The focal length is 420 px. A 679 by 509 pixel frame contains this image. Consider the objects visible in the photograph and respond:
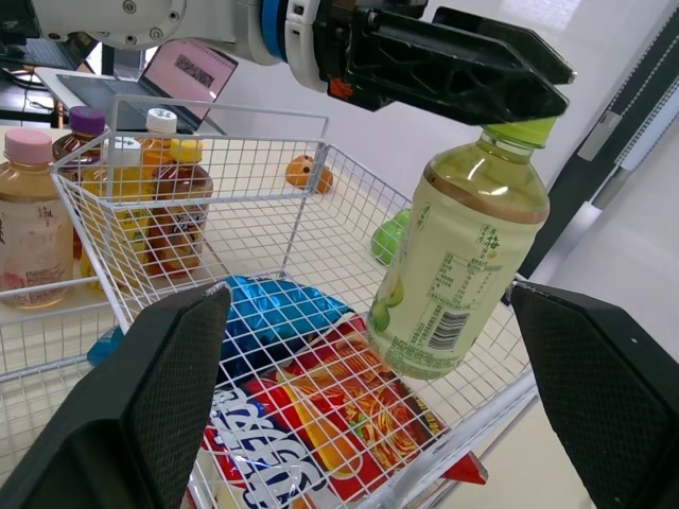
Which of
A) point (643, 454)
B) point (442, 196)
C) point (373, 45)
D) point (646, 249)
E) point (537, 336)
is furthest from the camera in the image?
point (646, 249)

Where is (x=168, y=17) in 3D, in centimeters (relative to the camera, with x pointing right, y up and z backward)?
(-8.6, 12.0, -20.2)

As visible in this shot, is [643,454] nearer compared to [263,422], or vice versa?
[643,454]

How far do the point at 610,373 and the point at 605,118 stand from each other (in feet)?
2.29

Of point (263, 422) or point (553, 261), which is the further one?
point (553, 261)

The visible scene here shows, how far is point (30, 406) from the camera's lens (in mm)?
304

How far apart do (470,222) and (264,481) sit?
189 mm

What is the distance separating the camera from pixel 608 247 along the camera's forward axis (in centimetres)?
67.5

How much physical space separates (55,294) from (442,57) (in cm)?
39.3

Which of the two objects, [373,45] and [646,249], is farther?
[646,249]

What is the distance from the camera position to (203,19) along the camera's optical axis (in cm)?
21.1

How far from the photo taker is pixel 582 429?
75 mm

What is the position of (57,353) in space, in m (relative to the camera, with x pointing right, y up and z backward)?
(-0.236, -0.079, -0.342)

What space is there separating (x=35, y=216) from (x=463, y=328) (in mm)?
334

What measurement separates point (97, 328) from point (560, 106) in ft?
1.29

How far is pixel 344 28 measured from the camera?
0.17 meters

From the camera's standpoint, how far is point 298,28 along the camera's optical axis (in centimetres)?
18.3

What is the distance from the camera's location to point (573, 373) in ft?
0.25

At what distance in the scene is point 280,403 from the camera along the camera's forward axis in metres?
0.28

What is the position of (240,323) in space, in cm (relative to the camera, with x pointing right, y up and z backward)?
(-7.7, -5.0, -31.7)

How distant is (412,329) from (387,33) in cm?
14.6

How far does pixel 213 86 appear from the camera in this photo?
1.14m

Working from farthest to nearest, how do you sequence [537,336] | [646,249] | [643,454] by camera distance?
[646,249]
[537,336]
[643,454]
